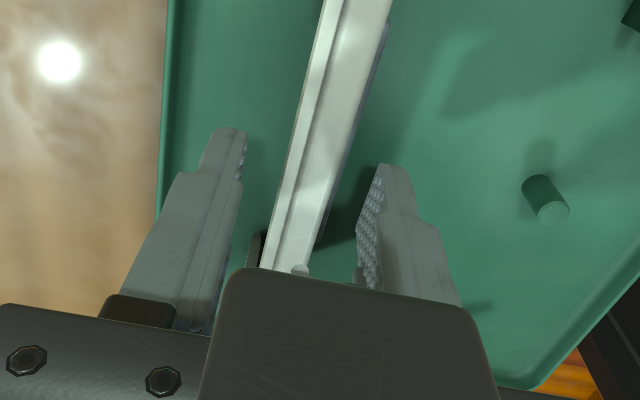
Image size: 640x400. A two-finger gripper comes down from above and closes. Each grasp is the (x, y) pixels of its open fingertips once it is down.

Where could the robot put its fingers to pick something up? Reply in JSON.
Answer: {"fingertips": [[503, 210], [579, 171]]}

